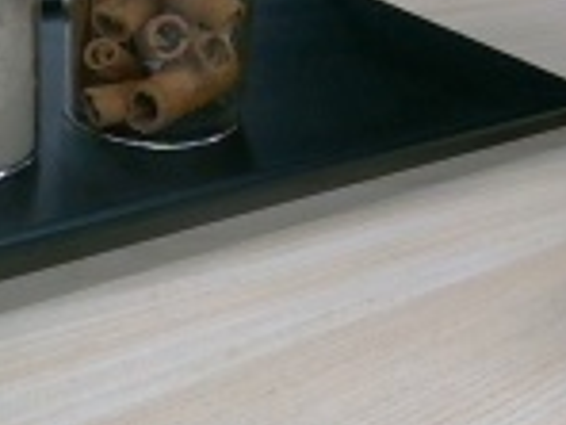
I want to know how far the spot at pixel (365, 361) is from the camera. Answer in cm. Return JSON. Answer: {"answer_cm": 22.4}
How far away from the viewer does the spot at pixel (216, 139) sit? Answer in cm. Return JSON. Answer: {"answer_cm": 31.6}
I'd like the distance from the camera to the spot at pixel (170, 132). Answer in cm. Return JSON. Answer: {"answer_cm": 30.4}
Distance from camera: which is greater, the spot at pixel (47, 250) or the spot at pixel (108, 139)? Return JSON. Answer: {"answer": "spot at pixel (108, 139)"}
For the spot at pixel (154, 128) and the spot at pixel (369, 116), whose distance to the camera is larger? Return JSON. Answer: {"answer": "spot at pixel (369, 116)"}
How far from the spot at pixel (47, 250) is the spot at pixel (365, 361)? Answer in cm. Return JSON. Answer: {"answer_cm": 9.3}
